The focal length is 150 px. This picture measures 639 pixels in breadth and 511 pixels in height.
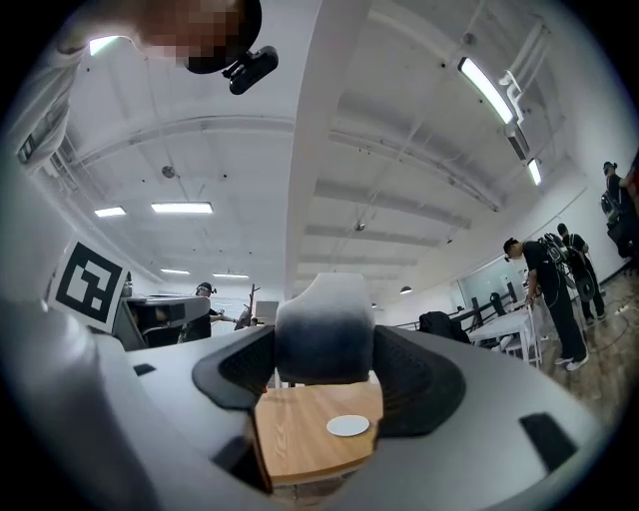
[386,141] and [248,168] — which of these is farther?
[248,168]

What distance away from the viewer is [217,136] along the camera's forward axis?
5.758ft

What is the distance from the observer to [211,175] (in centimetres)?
234.3

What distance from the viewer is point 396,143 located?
6.112 feet

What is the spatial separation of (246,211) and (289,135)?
213.6 cm

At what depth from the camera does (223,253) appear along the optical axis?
4820 mm

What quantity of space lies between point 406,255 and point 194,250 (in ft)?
27.176

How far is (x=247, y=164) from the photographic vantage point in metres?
2.317

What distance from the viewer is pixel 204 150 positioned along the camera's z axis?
6.206 feet

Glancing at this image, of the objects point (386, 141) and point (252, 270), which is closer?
point (386, 141)

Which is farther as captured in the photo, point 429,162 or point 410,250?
point 410,250

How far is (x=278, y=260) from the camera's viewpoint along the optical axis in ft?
18.199

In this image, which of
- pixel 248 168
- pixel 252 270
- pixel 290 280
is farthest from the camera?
pixel 252 270

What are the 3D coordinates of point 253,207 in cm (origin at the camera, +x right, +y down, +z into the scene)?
(-159.7, -108.7, 322.8)

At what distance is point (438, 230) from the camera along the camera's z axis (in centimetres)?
447.7

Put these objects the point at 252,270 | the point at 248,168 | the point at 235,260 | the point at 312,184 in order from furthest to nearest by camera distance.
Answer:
the point at 252,270, the point at 235,260, the point at 248,168, the point at 312,184

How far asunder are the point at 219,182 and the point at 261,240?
213.0cm

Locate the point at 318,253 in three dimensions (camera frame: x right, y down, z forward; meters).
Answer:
(-0.151, -0.039, 5.278)

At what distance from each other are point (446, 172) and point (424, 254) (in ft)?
15.192

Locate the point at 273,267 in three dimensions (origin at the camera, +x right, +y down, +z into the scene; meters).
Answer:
(-2.031, 0.573, 6.048)

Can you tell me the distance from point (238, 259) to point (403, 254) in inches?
258.24

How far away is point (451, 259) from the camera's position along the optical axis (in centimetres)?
505.2

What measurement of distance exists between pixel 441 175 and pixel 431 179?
1.075 feet
